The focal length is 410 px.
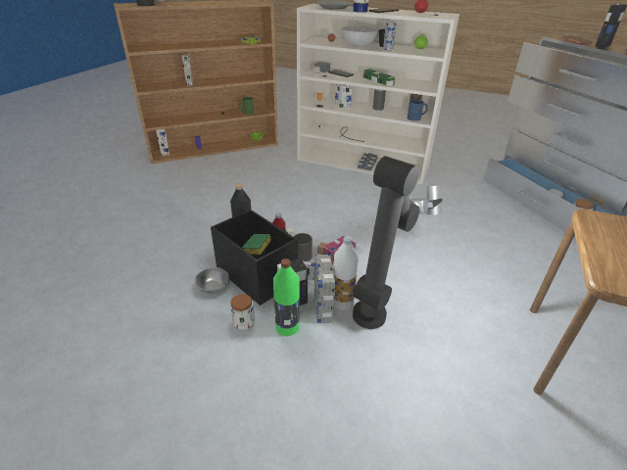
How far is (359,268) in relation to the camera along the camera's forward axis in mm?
1780

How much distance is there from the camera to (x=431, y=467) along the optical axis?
1107mm

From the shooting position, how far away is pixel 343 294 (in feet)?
5.014

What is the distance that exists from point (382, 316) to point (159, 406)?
803mm

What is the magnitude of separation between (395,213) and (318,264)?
1.178 feet

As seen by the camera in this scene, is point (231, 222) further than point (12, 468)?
Yes

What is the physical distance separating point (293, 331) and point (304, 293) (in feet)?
0.531

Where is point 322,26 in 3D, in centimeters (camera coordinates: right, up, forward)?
(5.4, 121.1, 236.9)

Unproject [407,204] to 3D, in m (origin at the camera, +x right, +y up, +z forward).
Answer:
(0.304, 0.100, 1.322)

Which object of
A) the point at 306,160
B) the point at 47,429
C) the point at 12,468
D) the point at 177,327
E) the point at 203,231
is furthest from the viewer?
the point at 306,160

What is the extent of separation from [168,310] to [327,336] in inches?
24.20

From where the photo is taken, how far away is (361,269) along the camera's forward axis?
1775mm

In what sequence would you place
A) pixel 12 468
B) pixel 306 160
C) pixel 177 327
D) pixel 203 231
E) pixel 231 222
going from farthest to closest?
pixel 306 160 > pixel 203 231 > pixel 231 222 > pixel 177 327 > pixel 12 468

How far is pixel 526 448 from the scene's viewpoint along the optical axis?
1153mm

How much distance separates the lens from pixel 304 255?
5.856 feet

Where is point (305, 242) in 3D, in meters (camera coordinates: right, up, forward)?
(-0.038, -0.033, 1.846)

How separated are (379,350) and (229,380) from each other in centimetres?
51.8

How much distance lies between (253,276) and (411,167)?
0.711 meters

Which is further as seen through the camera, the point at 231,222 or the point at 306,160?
the point at 306,160

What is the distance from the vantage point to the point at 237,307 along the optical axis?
4.673ft

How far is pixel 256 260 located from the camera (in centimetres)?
146.5

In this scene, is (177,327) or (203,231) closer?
(177,327)

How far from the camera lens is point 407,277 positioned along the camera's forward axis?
1739 mm
